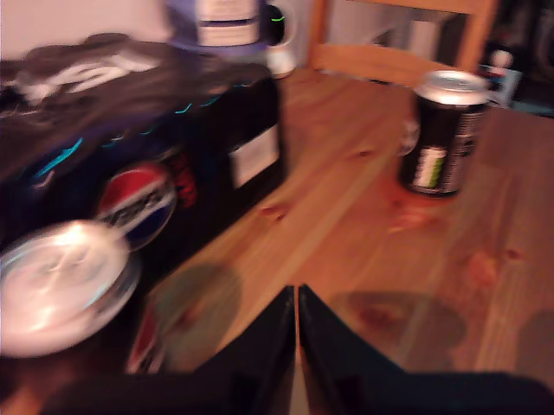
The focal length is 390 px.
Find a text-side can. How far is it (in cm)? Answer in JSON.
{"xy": [441, 135], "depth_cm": 35.5}
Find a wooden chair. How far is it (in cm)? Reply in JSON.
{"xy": [389, 57], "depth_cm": 74.3}
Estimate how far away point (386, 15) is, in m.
1.373
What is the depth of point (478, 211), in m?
0.390
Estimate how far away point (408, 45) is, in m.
1.463
